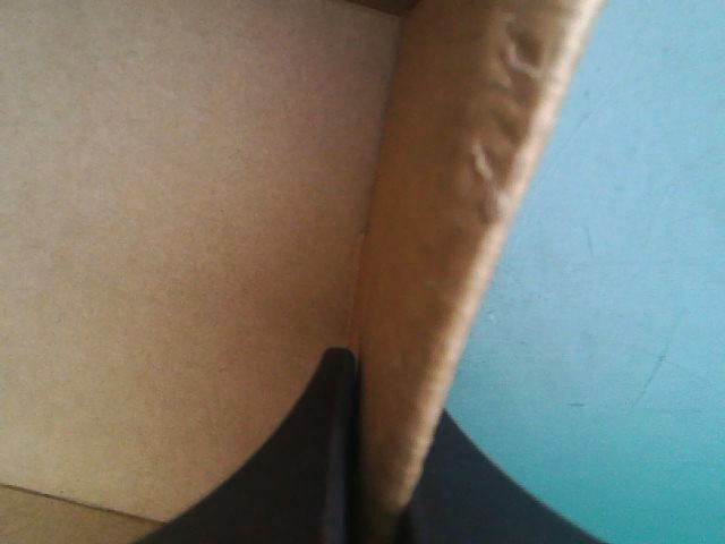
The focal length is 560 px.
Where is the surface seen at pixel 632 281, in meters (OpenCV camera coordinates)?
(0.102, 0.014, 0.213)

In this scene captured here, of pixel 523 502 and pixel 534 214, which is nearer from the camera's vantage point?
pixel 523 502

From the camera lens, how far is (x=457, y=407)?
0.215m

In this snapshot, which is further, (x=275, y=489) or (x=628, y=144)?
(x=628, y=144)

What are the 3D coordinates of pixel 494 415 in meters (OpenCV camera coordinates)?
(0.051, 0.065, 0.216)

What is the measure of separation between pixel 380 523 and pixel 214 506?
0.025m

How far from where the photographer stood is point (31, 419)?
19.2 centimetres

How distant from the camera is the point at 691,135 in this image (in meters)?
0.209

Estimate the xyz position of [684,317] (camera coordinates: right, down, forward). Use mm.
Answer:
(123, 28, 214)

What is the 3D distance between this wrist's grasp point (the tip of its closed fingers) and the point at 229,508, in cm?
5.9

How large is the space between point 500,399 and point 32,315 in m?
0.168

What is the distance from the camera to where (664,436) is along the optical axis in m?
0.219

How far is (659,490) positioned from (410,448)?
0.636ft

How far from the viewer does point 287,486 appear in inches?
2.79

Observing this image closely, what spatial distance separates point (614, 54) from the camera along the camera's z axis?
205mm

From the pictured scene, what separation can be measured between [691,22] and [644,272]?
0.304 ft

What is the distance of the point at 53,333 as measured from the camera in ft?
0.615

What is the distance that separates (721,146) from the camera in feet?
0.688

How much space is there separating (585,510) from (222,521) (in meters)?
0.203

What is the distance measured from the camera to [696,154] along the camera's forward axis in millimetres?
210

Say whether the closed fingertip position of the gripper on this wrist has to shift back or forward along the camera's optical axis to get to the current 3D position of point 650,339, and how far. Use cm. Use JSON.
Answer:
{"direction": "forward", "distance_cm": 9.2}

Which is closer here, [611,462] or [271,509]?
[271,509]

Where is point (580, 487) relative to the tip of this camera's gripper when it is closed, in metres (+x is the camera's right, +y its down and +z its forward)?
(0.084, 0.062, 0.097)

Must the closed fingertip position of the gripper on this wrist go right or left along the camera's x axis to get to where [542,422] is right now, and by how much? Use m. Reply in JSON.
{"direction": "right", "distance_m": 0.068}

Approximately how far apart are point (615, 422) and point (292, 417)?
0.564ft
